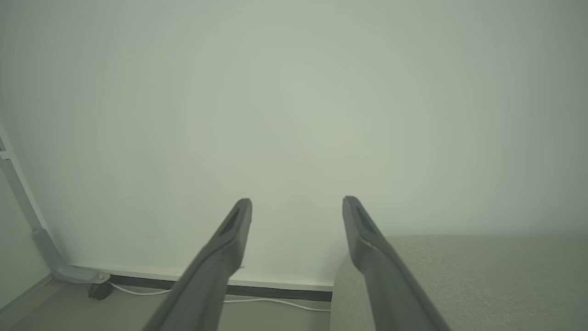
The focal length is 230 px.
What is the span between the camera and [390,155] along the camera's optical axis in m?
0.527

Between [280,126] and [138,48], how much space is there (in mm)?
361

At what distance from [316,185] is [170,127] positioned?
39.1cm

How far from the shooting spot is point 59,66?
52.9cm

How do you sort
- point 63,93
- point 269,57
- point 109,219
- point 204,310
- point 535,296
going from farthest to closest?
point 109,219 → point 63,93 → point 269,57 → point 535,296 → point 204,310

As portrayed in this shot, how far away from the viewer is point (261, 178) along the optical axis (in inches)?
23.08

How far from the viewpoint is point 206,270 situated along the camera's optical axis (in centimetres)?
7.1

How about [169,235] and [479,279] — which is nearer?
[479,279]

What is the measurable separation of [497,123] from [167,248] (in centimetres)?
93.2

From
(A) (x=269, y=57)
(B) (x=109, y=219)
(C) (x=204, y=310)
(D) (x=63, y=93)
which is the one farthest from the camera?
(B) (x=109, y=219)

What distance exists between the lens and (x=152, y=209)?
0.664 metres

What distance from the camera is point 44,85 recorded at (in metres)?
0.549

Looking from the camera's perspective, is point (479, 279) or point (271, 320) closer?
point (479, 279)

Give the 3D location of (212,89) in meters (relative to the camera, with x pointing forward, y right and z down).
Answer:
(0.515, -0.183, -0.213)

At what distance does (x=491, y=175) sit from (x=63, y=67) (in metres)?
1.061

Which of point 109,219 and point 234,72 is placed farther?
point 109,219

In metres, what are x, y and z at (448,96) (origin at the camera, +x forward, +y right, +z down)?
(0.463, 0.323, -0.180)

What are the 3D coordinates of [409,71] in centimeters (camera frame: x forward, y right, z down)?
(45.4, 23.7, -22.7)

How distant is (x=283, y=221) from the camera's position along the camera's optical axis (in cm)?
63.1

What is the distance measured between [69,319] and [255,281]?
0.581 m

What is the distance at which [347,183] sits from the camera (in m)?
0.566

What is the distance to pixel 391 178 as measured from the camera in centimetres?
54.8

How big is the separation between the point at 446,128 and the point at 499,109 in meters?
0.107
